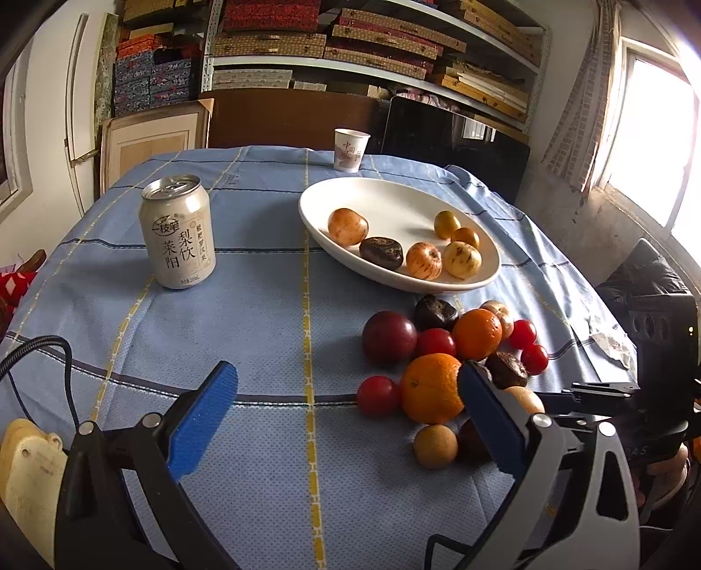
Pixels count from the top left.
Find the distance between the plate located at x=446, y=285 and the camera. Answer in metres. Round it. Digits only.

0.22

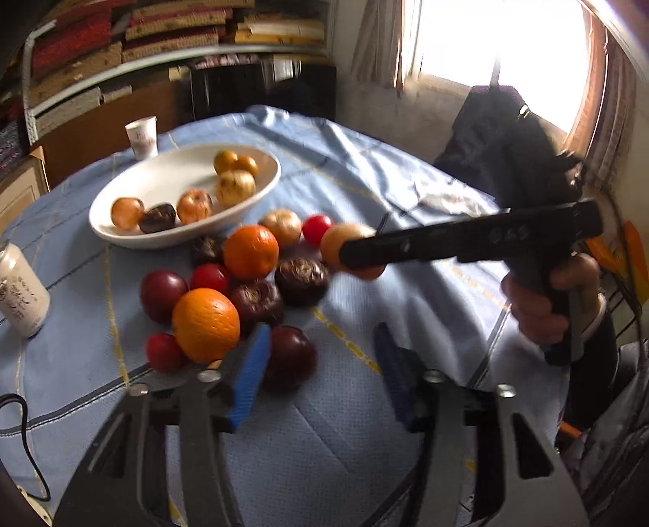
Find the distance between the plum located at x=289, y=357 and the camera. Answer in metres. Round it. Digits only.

0.13

